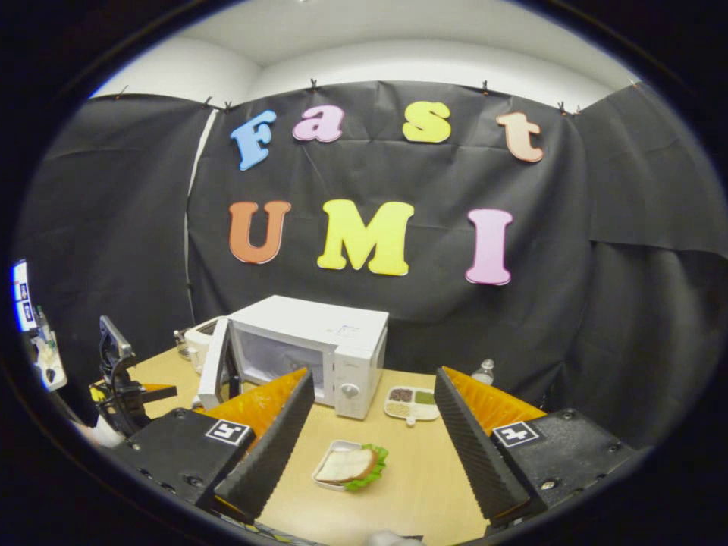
Q1. Find the distance between the surface at <575, 240> and the camera. Use centimeters. No need to be exact. Tell me briefly.
A1. Looks like 67 centimetres.

Q2. Tell me whether the surface at <270, 214> is closer to the camera than the microwave seen at <321, 349>. (Y/N)
A2. N

Q3. Find the depth of the surface at <343, 428>. Use centimeters. No need to be exact. Answer in a sentence.
A3. It's about 50 centimetres away.

